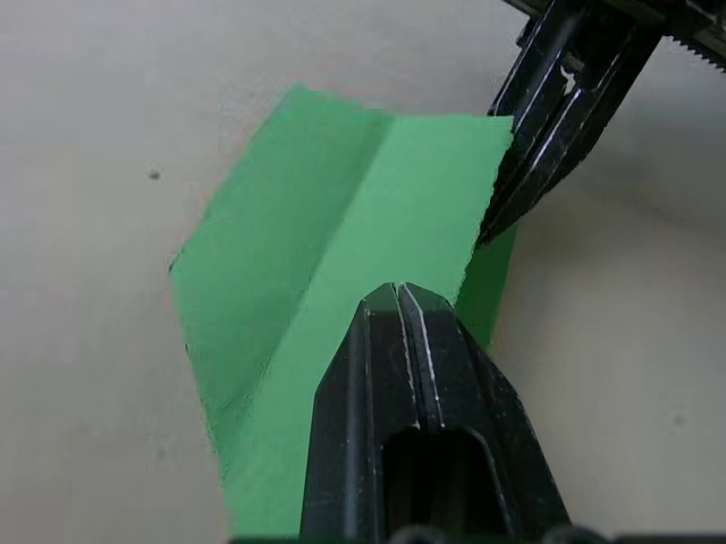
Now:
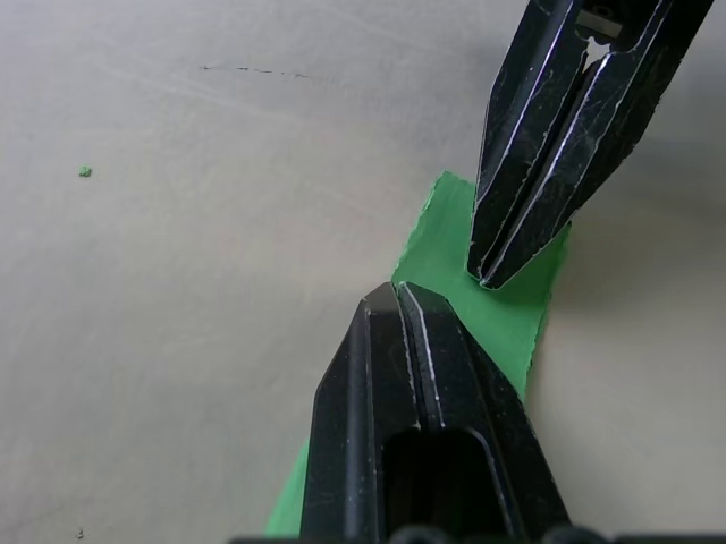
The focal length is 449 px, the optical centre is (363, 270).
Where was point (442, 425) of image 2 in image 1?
on the gripper
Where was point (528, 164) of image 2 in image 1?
moved
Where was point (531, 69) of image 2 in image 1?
moved
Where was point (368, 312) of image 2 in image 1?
on the gripper
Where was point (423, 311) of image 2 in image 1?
on the gripper
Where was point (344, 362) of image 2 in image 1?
on the gripper
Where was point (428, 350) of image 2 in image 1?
on the gripper
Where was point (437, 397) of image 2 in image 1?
on the gripper
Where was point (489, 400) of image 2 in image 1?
on the gripper
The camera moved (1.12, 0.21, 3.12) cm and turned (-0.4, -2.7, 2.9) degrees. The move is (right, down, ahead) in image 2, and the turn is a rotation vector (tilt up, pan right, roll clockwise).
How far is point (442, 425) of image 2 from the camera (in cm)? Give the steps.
In image 1: it moves with the camera, so can't triangulate
Depth ≈ 5.8 cm
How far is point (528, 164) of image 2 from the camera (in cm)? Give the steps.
In image 1: it moved, so can't triangulate
Depth ≈ 9.6 cm
